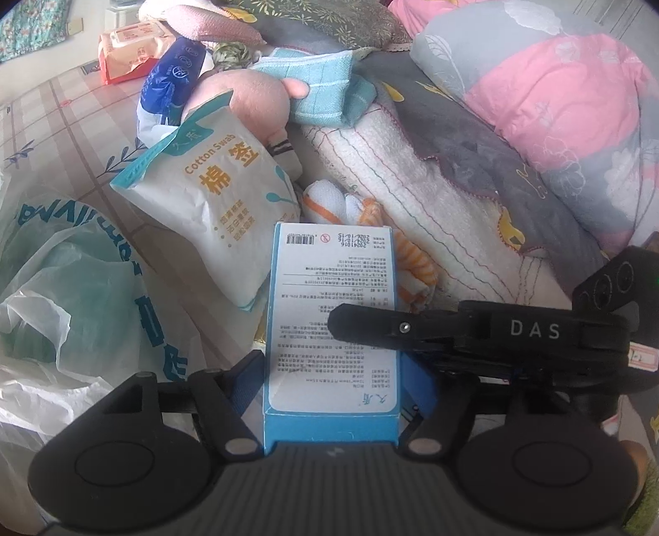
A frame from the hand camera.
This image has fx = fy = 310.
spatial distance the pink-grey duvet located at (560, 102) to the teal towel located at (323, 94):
0.346 m
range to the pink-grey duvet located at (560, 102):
0.302 m
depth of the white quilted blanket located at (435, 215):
0.244 m
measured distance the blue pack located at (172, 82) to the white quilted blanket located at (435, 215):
0.244 m
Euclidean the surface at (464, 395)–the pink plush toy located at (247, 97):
0.240 m
